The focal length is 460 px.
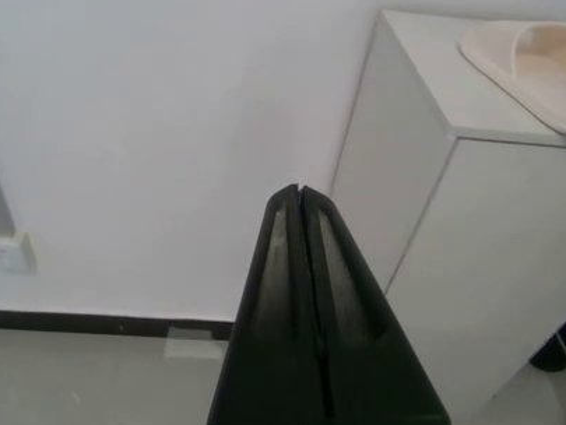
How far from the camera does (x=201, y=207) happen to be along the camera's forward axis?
858 millimetres

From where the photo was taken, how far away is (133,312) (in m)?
1.05

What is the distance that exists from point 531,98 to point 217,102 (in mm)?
442

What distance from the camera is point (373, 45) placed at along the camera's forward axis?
0.65 metres

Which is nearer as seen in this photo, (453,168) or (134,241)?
(453,168)

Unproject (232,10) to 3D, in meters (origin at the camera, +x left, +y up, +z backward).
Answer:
(0.071, 0.281, -0.636)

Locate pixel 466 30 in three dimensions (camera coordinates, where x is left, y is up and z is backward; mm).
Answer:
(-234, 234, -600)

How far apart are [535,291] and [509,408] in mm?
543

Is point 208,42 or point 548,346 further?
point 548,346

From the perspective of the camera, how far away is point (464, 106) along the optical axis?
1.439ft

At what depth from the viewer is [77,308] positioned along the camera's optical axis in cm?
102.7

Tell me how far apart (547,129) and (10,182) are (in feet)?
2.65

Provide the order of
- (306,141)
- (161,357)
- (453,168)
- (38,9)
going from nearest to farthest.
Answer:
(453,168)
(38,9)
(306,141)
(161,357)

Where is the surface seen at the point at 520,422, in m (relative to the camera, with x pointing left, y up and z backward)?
(-0.503, -0.447, -0.980)

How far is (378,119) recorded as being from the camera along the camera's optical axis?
2.013 ft

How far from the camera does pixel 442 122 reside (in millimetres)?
427

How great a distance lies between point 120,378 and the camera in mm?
1030

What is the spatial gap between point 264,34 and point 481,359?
0.58 metres

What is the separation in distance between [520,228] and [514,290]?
0.385ft

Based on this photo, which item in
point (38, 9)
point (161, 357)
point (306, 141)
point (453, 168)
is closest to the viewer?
point (453, 168)

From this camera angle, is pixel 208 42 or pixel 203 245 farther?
pixel 203 245

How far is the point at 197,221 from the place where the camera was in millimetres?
878

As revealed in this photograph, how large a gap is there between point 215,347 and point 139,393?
8.06 inches
